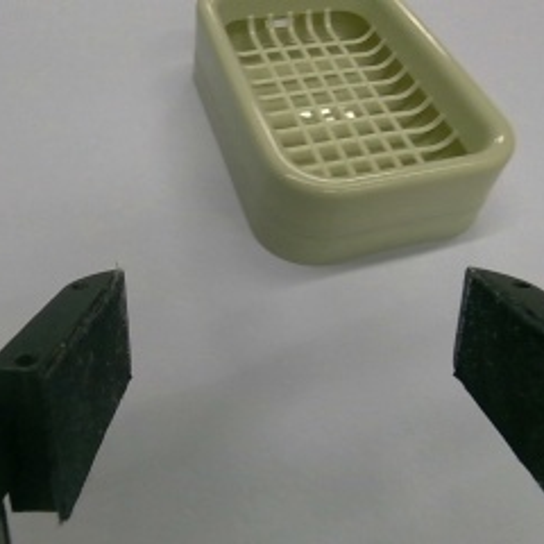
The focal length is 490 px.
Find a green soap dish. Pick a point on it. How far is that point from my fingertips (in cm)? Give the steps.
Where the fingertips would meet: pixel (284, 304), depth ≈ 11.4 cm
Green soap dish: pixel (363, 134), depth ≈ 17.7 cm
Forward = object depth - fingertip depth = 17.7 - 11.4 = 6.3 cm
Right of the fingertips ≈ 3.4 cm
Down from the fingertips ≈ -5.7 cm
Distance = √(forward² + right² + down²) = √(6.3² + 3.4² + (-5.7)²) = 9.2 cm
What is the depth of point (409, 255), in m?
0.166
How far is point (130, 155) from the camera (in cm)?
18.6
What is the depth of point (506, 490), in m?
0.125
